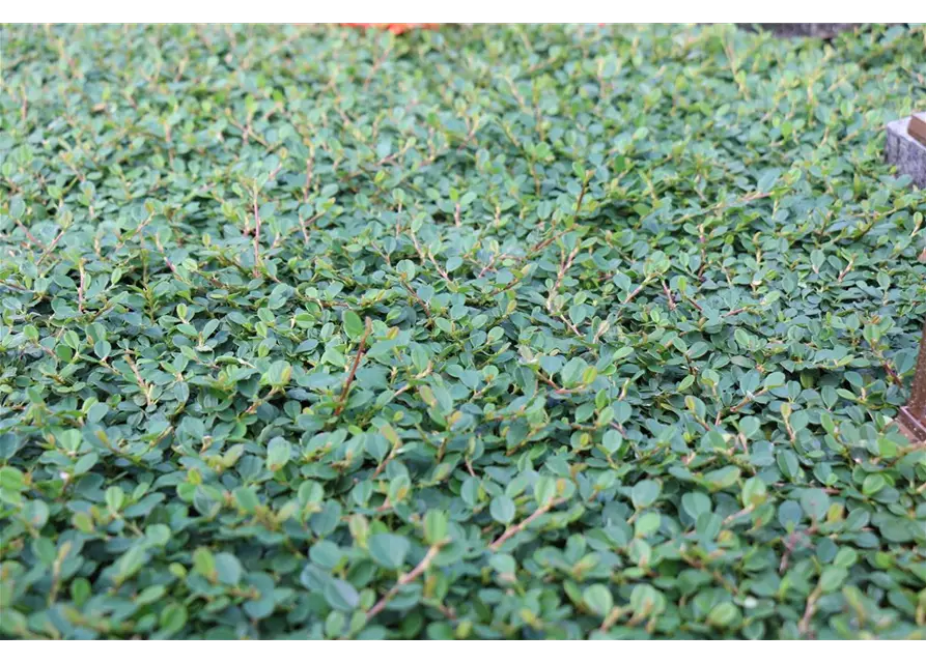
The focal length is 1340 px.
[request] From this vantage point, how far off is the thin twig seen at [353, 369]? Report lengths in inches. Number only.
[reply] 41.6
